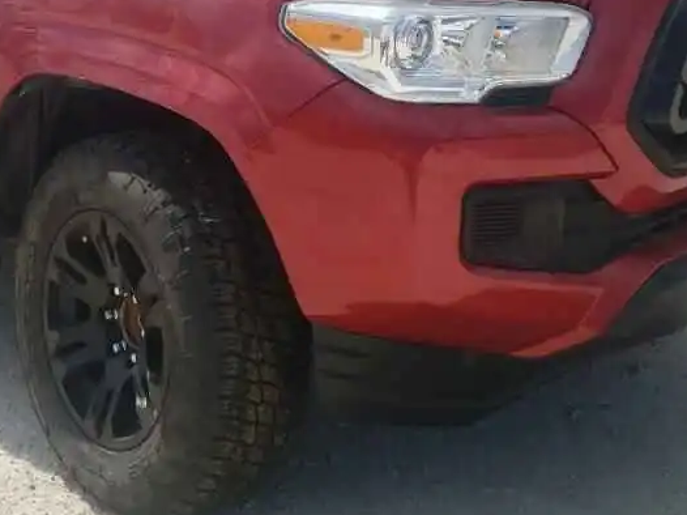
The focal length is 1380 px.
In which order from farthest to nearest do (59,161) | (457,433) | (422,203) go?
(457,433) → (59,161) → (422,203)

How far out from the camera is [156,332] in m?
3.15

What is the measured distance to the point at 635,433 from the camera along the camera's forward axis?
3849 millimetres

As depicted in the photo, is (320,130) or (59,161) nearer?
(320,130)

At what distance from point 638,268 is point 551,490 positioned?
0.92m

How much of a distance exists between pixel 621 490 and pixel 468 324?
102cm

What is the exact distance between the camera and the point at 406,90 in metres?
2.64

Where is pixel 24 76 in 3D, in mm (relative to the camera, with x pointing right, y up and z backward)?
(-743, 419, -3150)

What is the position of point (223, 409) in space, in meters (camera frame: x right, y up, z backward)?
(-0.26, -0.32, -2.99)

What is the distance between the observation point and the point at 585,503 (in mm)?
3498

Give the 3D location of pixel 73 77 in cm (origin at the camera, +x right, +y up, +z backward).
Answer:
(-60, 40, -304)

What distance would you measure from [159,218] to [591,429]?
149 cm

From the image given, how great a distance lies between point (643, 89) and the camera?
2.73 meters

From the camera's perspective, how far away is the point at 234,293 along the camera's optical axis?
2.93 meters

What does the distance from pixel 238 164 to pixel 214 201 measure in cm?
20

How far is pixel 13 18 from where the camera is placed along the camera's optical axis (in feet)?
10.3

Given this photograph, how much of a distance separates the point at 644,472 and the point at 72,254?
153 centimetres

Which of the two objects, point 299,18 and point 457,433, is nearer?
point 299,18

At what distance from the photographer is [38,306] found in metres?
3.37

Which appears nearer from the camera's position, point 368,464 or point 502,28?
point 502,28

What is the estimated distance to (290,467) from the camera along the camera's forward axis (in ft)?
11.9

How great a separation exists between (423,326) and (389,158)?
351 mm

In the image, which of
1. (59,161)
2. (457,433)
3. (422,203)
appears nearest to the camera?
(422,203)
